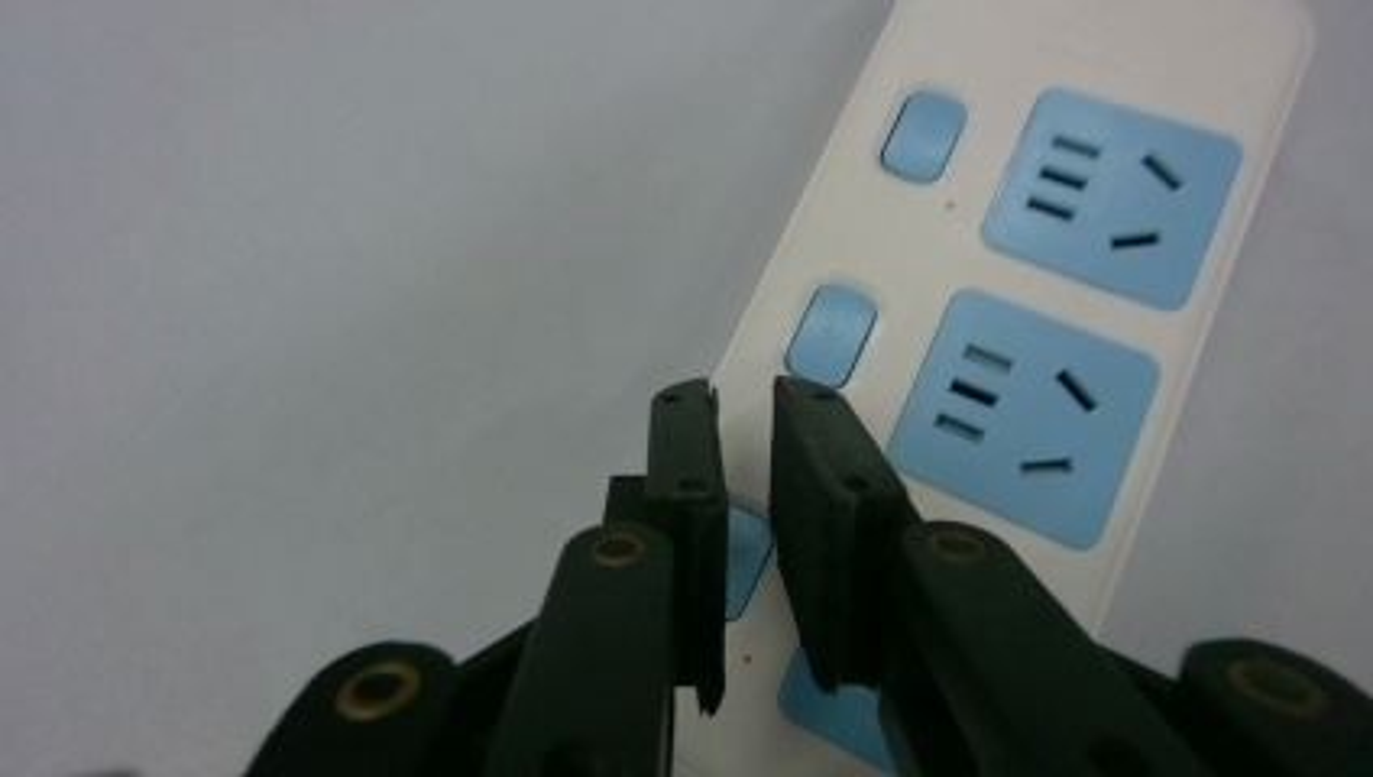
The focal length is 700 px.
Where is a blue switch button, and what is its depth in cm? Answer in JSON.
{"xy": [830, 331], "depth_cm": 12.3}
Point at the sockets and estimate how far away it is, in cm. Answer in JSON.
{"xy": [1024, 419], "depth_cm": 11.4}
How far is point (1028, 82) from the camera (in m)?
0.13
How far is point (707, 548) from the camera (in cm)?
7.4
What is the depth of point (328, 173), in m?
0.19
